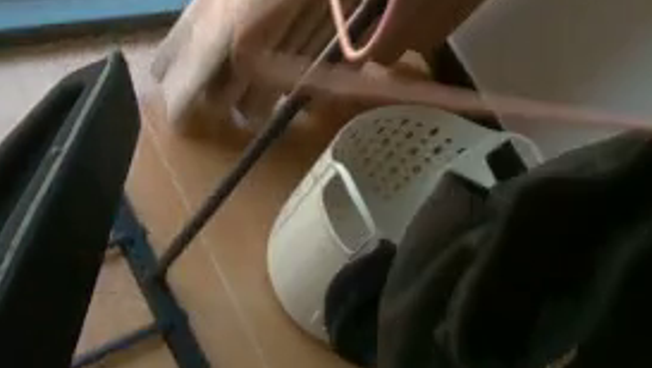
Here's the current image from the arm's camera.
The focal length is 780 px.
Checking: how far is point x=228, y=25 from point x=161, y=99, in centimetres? 26.6cm
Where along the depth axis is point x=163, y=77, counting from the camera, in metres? 1.528m
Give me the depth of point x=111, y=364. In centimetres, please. 123.7cm
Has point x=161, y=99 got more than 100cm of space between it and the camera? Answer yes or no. Yes
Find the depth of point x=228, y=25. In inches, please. 52.6in
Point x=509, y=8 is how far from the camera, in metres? 1.818m
